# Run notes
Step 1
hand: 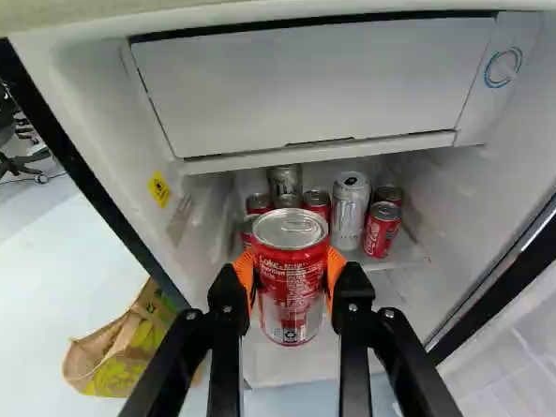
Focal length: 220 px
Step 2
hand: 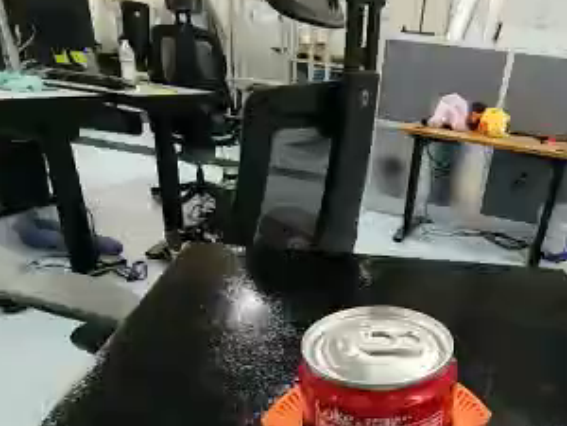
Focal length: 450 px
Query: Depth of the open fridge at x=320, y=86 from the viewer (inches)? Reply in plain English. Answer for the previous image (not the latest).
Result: By my estimate, the open fridge at x=320, y=86 is 8.6 in from the camera.
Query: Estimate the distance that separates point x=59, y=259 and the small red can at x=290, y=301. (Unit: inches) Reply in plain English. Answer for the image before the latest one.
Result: The segment joining point x=59, y=259 and the small red can at x=290, y=301 has a length of 56.8 in.
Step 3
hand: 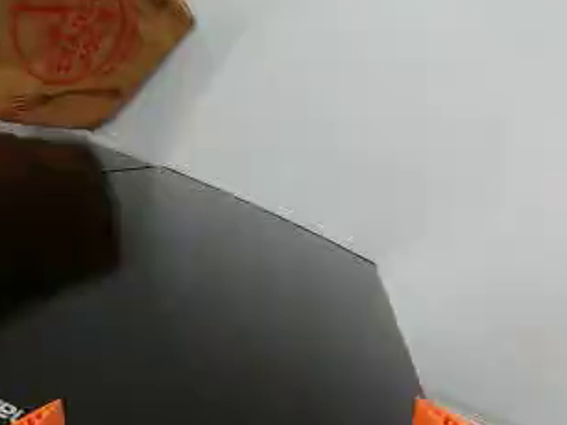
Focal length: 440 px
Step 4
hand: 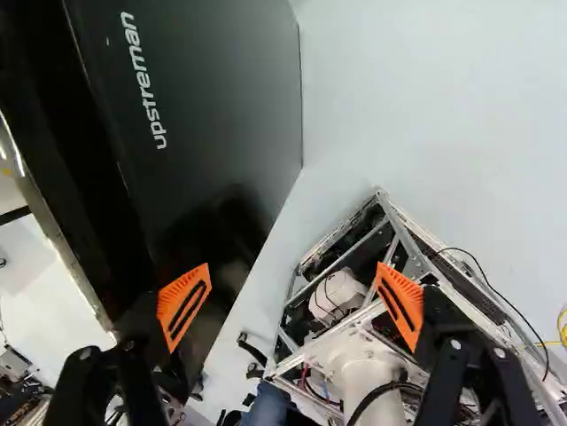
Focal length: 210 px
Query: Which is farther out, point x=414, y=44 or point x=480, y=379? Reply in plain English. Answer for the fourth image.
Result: Looking at point x=414, y=44 and point x=480, y=379, the one further back is point x=414, y=44.
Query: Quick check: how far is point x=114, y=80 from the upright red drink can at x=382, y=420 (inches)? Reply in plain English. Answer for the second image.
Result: The distance of point x=114, y=80 from the upright red drink can at x=382, y=420 is about 95.3 in.
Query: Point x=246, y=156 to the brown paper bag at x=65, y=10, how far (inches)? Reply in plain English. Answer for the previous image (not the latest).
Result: In the real scene, point x=246, y=156 and the brown paper bag at x=65, y=10 are separated by 14.7 in, point to point.
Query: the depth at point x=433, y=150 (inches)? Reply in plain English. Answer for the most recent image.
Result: Looking through the camera, point x=433, y=150 is about 30.4 in away.
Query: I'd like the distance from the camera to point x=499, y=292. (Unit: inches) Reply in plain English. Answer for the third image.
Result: Measured from the camera, point x=499, y=292 is 34.8 in away.
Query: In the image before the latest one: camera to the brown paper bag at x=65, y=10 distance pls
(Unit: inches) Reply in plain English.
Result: Measured from the camera, the brown paper bag at x=65, y=10 is 27.2 in away.
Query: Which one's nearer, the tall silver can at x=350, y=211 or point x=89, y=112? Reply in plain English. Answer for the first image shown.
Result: Out of the tall silver can at x=350, y=211 and point x=89, y=112, closest to the camera is point x=89, y=112.
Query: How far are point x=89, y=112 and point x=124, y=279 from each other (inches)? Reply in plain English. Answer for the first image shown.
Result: The distance from point x=89, y=112 to point x=124, y=279 is 40.6 in.
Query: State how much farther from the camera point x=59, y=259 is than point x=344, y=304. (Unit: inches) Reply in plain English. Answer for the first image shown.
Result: How much farther point x=59, y=259 is than point x=344, y=304 from the camera: 39.1 in.
